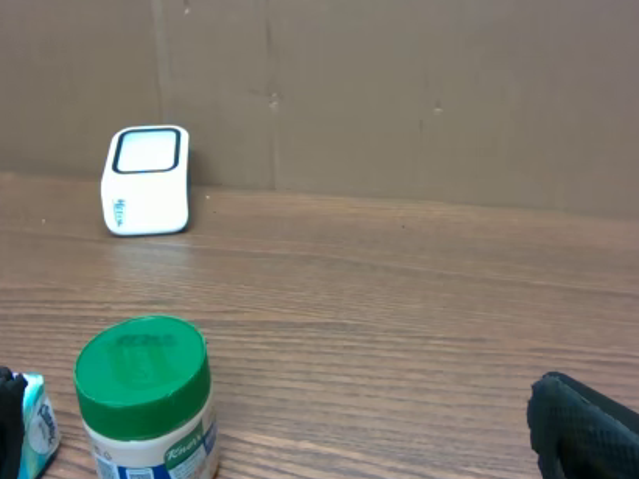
lateral move to align with the jar	7 cm to the left.
